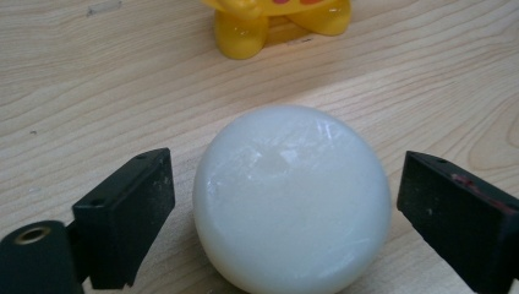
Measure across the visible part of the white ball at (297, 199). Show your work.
Actual size ≈ 6.3 cm
Endpoints: (192, 199), (389, 199)
Apparent size = 389 - 192 = 197 px
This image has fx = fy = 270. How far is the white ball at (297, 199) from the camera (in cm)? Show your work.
Depth = focal length × actual size / apparent size = 270 × 6.3 / 197 = 8.6 cm
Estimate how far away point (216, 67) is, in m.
0.15
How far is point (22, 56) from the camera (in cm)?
14.7
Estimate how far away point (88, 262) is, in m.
0.06
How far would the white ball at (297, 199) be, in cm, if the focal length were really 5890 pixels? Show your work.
Depth = focal length × actual size / apparent size = 5890 × 6.3 / 197 = 188.4 cm
